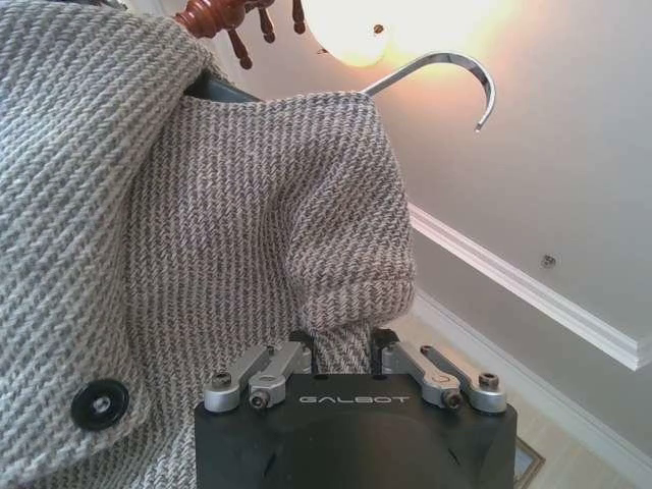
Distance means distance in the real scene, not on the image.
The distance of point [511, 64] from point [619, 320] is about 1681 millimeters.
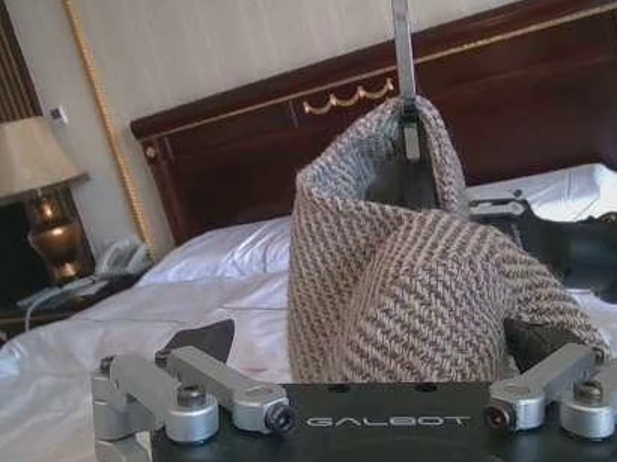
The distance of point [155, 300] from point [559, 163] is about 1295 millimeters.
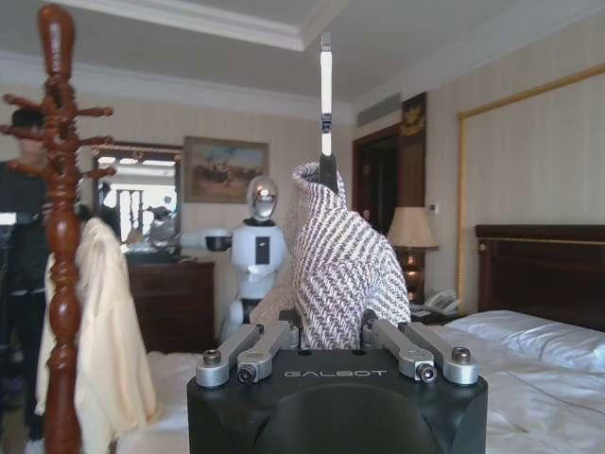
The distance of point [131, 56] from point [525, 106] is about 2847 millimeters.
